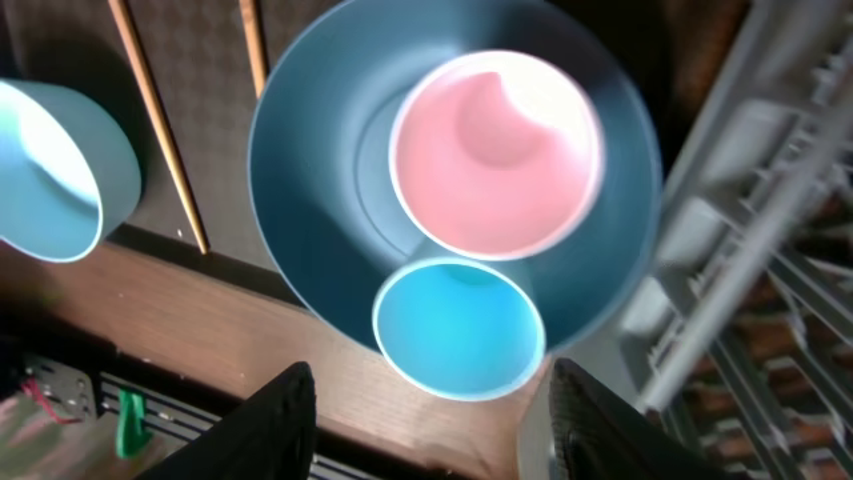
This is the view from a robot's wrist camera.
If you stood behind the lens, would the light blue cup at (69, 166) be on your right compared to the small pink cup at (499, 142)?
no
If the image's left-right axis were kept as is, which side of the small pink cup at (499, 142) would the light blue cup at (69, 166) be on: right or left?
left
